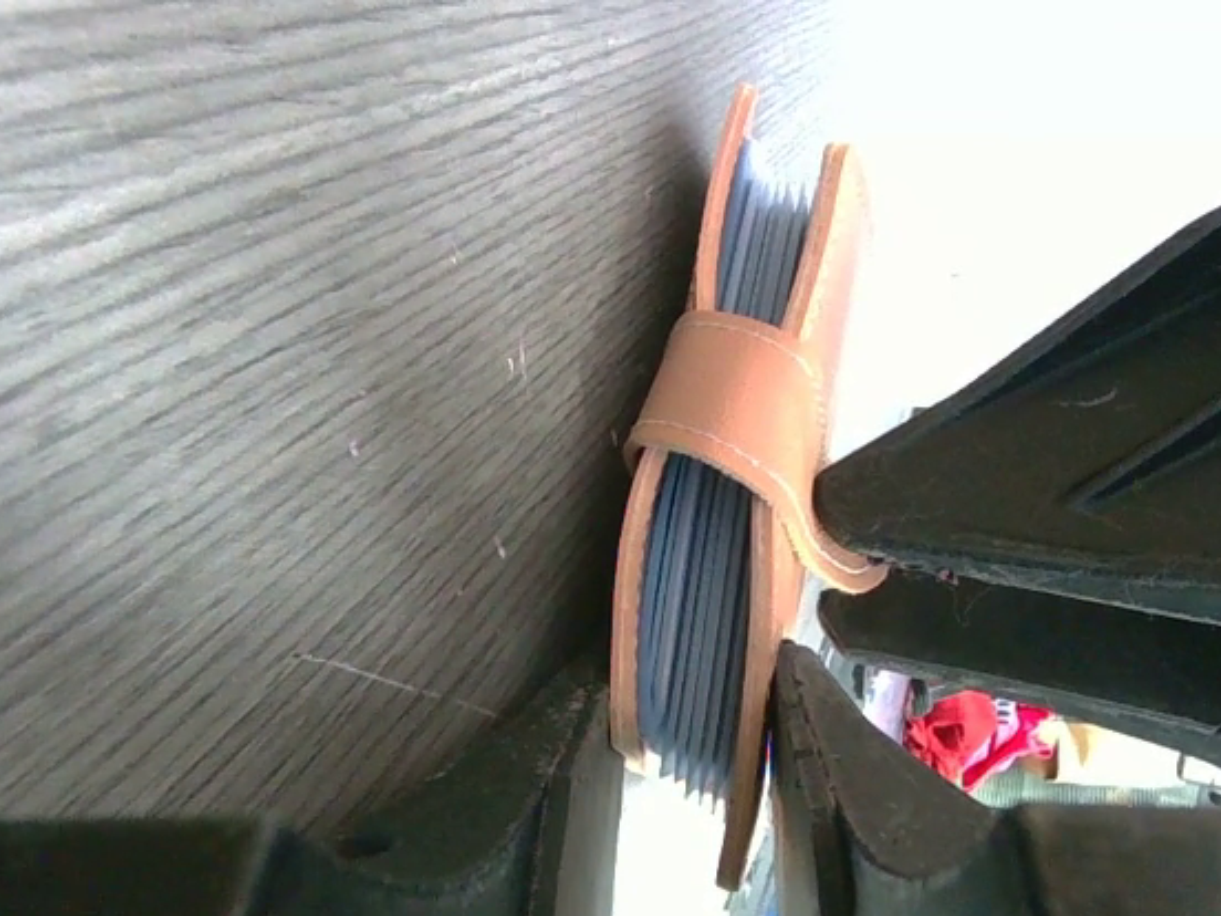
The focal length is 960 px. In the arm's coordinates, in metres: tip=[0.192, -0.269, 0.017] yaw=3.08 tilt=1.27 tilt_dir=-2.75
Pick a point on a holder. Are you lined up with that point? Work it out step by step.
Holder: pixel (846, 277)
Going straight down, the gripper lands at: (602, 635)
Gap right in the image ≈ 0.029 m
Gap up in the image ≈ 0.053 m
Image right, in the arm's axes = (cos(yaw), sin(yaw)) = (cos(3.08), sin(3.08)) = (-0.998, 0.062)
Image up, in the arm's axes = (-sin(yaw), cos(yaw)) = (-0.062, -0.998)
Move = gap right · image right + gap up · image up = 0.029 · (-0.998, 0.062) + 0.053 · (-0.062, -0.998) = (-0.032, -0.051) m
New position = tip + move = (0.192, -0.269) + (-0.032, -0.051) = (0.160, -0.320) m
Length of the move = √((-0.032)² + (-0.051)²) = 0.060 m
Lined up (within 0.02 m)? 0.060 ≥ 0.02, so no
